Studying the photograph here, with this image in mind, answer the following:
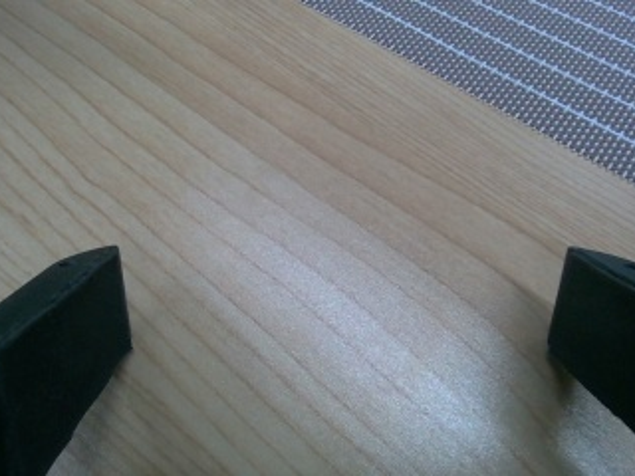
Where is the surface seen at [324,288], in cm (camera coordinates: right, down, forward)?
(0.2, 1.2, 10.1)

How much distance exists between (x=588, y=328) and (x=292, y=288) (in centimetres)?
5.8

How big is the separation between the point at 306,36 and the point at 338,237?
7.3 cm

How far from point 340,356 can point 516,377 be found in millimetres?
38

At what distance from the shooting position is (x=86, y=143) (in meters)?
0.12

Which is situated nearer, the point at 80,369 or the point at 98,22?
the point at 80,369

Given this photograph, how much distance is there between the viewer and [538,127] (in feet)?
0.41

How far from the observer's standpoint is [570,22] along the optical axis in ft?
0.47

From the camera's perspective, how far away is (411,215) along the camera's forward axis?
0.363ft

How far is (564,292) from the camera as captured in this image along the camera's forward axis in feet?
0.27

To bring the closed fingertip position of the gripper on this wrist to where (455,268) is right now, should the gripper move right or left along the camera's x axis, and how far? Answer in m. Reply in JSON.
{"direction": "right", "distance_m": 0.029}

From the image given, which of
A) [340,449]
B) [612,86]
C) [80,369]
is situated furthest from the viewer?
[612,86]

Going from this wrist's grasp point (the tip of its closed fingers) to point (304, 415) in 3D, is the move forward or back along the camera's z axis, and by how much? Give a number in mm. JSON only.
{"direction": "back", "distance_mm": 24}

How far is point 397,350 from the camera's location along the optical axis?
0.10 metres

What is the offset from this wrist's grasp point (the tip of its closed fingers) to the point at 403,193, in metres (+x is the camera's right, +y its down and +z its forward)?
(0.019, -0.018, 0.001)

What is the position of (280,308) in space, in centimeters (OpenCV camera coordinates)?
(-0.8, 1.6, 9.8)

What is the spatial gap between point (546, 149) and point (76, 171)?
0.13 m

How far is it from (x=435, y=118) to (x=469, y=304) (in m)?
0.06

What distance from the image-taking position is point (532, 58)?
0.448 feet

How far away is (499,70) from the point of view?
134 mm

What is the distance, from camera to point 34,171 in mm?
113

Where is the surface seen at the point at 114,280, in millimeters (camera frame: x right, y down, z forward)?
(-36, 8, 75)

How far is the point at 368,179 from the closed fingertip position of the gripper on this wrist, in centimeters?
2.4

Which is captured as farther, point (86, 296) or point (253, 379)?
point (253, 379)

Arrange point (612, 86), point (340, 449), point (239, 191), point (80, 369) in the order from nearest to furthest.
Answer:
point (80, 369) → point (340, 449) → point (239, 191) → point (612, 86)

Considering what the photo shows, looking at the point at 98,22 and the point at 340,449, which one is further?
the point at 98,22

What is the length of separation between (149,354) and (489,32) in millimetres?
139
